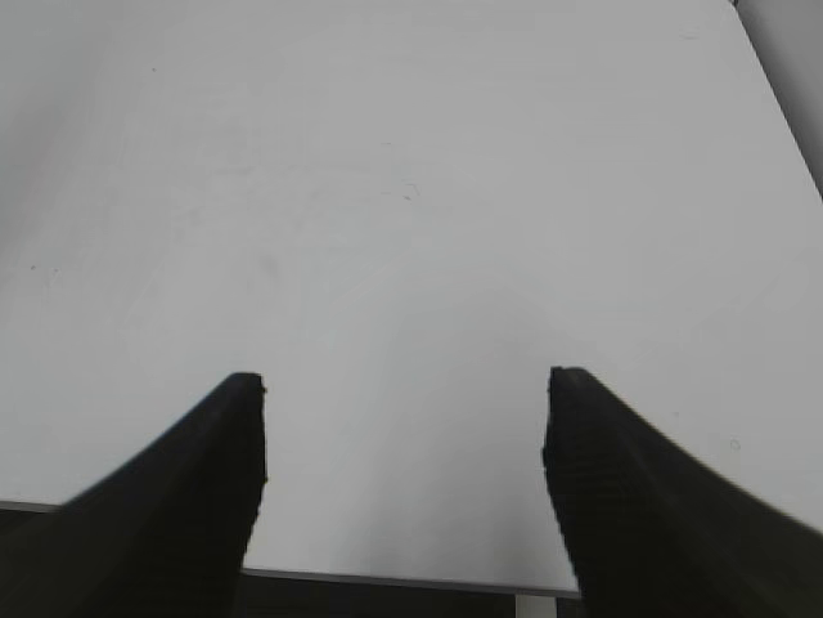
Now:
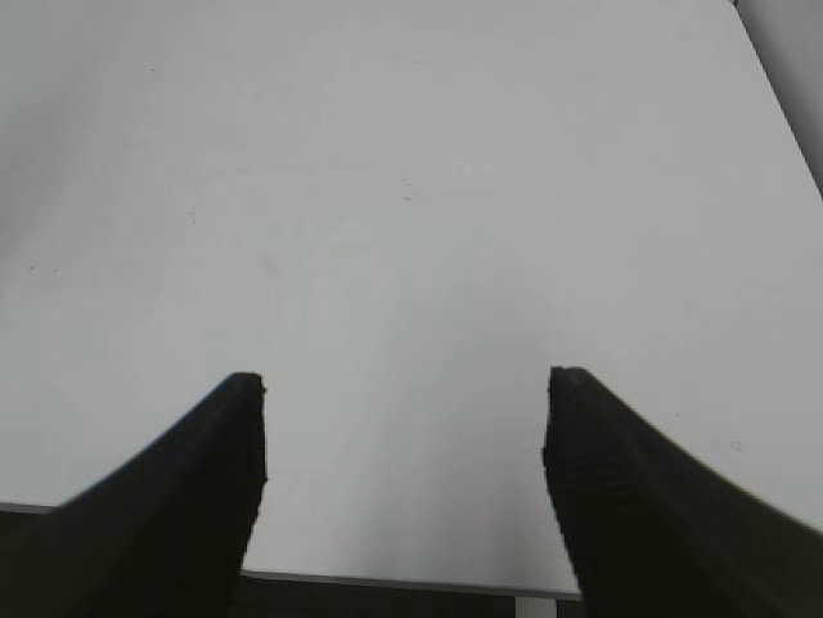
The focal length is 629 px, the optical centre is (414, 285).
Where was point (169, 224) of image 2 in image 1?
[169, 224]
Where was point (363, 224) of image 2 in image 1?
[363, 224]
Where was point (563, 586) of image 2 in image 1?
[563, 584]
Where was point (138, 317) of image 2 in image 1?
[139, 316]
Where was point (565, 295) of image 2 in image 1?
[564, 295]
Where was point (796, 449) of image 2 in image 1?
[794, 450]
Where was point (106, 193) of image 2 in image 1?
[106, 192]
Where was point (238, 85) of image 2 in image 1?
[239, 84]
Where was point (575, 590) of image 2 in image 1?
[575, 588]
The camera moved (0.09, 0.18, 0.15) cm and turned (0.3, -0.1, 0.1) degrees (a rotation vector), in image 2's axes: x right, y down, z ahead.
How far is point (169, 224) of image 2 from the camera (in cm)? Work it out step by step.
In image 1: (169, 224)
Lens distortion: small
Without the rotation = (169, 224) rotated by (-0.3, 0.1, -0.1) degrees = (170, 228)
Parallax in y = 228 - 224 = 4 px, too small to triangulate
Depth by eye ≈ 43.6 cm
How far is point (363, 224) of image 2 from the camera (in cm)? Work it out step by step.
In image 1: (363, 224)
Lens distortion: small
Without the rotation = (363, 224) rotated by (-0.3, 0.1, -0.1) degrees = (364, 227)
Parallax in y = 227 - 224 = 3 px, too small to triangulate
Depth by eye ≈ 43.2 cm
